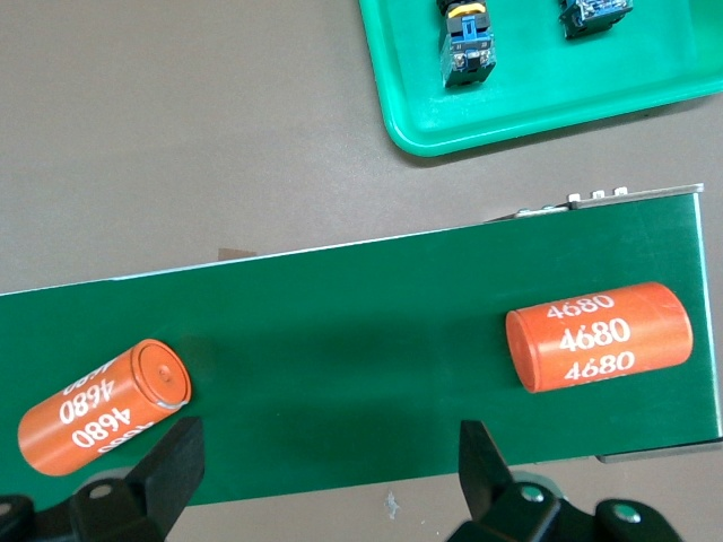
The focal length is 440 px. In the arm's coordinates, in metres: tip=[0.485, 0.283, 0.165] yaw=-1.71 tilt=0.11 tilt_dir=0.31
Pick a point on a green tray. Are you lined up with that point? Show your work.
Green tray: at (340, 361)
Going straight down, the gripper lands at: (352, 368)
Gap right in the picture ≈ -0.008 m
Gap up in the picture ≈ 0.005 m
Picture right, in the arm's axes = (cos(yaw), sin(yaw)) = (cos(-1.71), sin(-1.71)) = (-0.139, -0.990)
Picture up, in the arm's axes = (-sin(yaw), cos(yaw)) = (0.990, -0.139)
Move = gap right × picture right + gap up × picture up = -0.008 × (-0.139, -0.990) + 0.005 × (0.990, -0.139) = (0.006, 0.007) m
New position = tip + move = (0.485, 0.283) + (0.006, 0.007) = (0.491, 0.290) m
Distance to move = √(0.006² + 0.007²) = 0.009 m
Lined up (within 0.02 m)? 0.009 < 0.02, so yes
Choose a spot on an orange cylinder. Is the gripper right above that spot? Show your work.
Orange cylinder: at (141, 386)
Going straight down, the gripper lands at: (352, 368)
Gap right in the picture ≈ -0.113 m
Gap up in the picture ≈ -0.002 m
Picture right, in the arm's axes = (cos(yaw), sin(yaw)) = (cos(-1.71), sin(-1.71)) = (-0.139, -0.990)
Picture up, in the arm's axes = (-sin(yaw), cos(yaw)) = (0.990, -0.139)
Move = gap right × picture right + gap up × picture up = -0.113 × (-0.139, -0.990) + (-0.002) × (0.990, -0.139) = (0.014, 0.112) m
New position = tip + move = (0.485, 0.283) + (0.014, 0.112) = (0.499, 0.395) m
Distance to move = √(0.014² + 0.112²) = 0.113 m
Lined up (within 0.02 m)? 0.113 ≥ 0.02, so no
